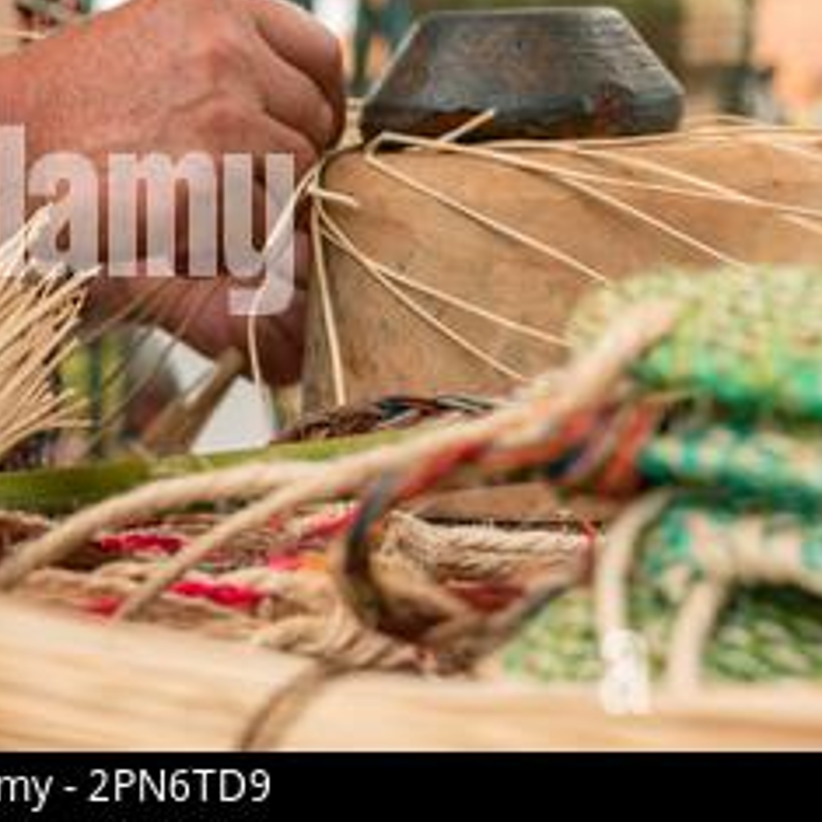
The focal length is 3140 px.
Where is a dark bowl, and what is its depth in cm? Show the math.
Location: (526, 78)
Endpoints: (379, 85), (673, 78)
Size in the image = √((673 - 379)² + (85 - 78)²) = 294 px
Real size ≈ 9.8 cm
Distance from the camera = focal length × real size / size in the image = 3140 × 9.8 / 294 = 104.7 cm
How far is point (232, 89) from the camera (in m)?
1.061
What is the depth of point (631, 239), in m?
1.023
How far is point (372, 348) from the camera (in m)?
1.058
